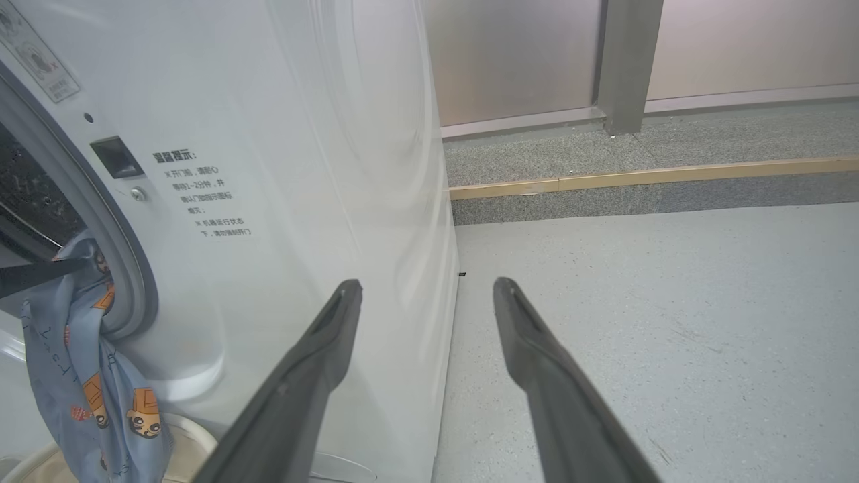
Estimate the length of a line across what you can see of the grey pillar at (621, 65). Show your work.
True size ≈ 13.5 cm
Edges: (601, 63), (651, 68)
Size in the image = √((651 - 601)² + (68 - 63)²) = 50 px
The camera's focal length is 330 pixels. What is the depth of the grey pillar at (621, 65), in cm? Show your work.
Depth = focal length × true size / size in the image = 330 × 13.5 / 50 = 89.1 cm
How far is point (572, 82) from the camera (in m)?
1.031
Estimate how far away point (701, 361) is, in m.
0.510
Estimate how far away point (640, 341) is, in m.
0.558
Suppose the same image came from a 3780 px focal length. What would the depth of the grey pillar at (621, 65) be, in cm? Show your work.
Depth = focal length × true size / size in the image = 3780 × 13.5 / 50 = 1020.6 cm
